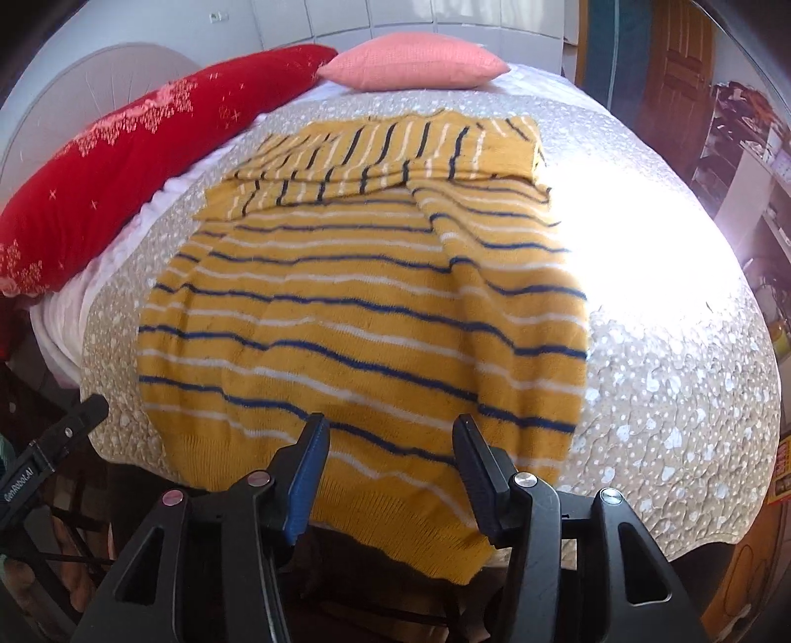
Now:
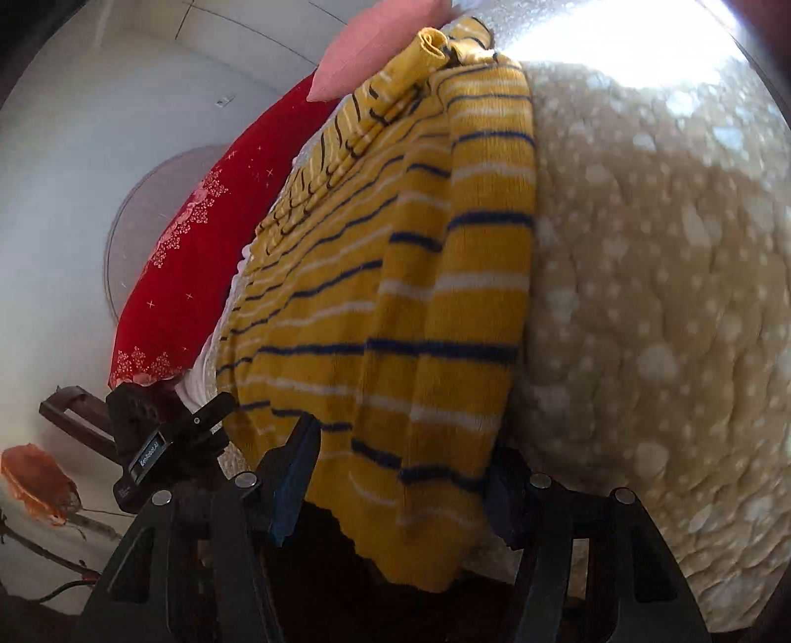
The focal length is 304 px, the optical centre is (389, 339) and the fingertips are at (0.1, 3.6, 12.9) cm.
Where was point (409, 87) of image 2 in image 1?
[496, 171]
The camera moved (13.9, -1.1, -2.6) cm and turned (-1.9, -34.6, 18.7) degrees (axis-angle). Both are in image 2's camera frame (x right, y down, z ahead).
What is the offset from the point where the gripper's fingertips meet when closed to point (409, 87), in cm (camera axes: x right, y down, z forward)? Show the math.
In image 1: (496, 171)
Lens distortion: noticeable, but triangulation still works here
Without the rotation = (496, 171) rotated by (1.9, 34.6, -18.7) degrees = (689, -7)
Disparity in x = 689 − 409 = 280 px
Pixels from centre = 689 − 389 = 300 px
Depth = (focal length × move right − pixels from centre × move ahead) ÷ disparity = (304 × 13.9 − 300 × (-2.6)) ÷ 280 = (4225.6 − (-780)) ÷ 280 = 5005.6 ÷ 280 = 17.9 cm
Right of the camera ≈ 1.6 cm
Down from the camera ≈ -20.0 cm
Offset = (right, down, depth) − fingertips = (1.6, -20.0, 17.9) − (0.1, 3.6, 12.9) = (1.5, -23.6, 5.0) cm
Between the fingers? no
